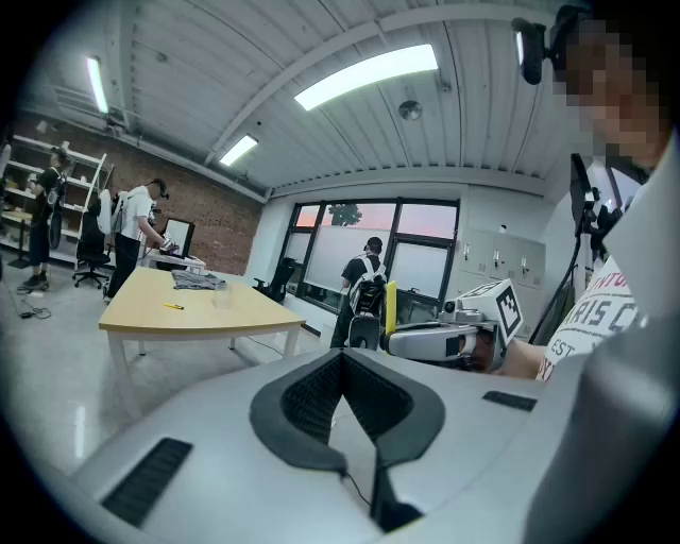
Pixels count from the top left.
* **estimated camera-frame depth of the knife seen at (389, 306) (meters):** 0.18
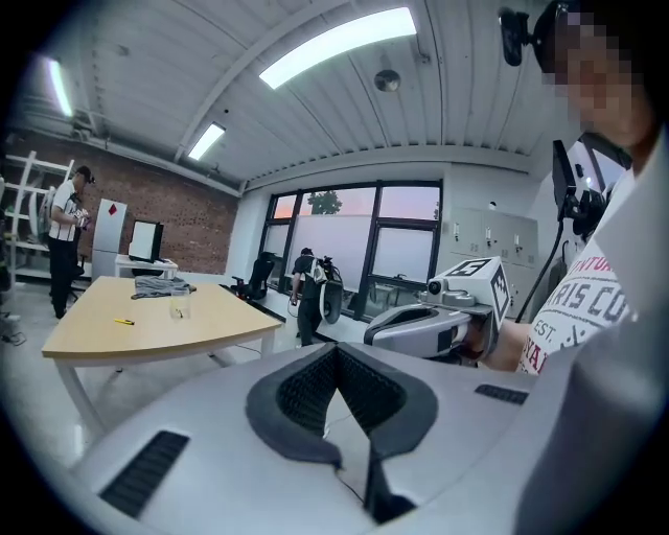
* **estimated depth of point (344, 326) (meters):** 2.34
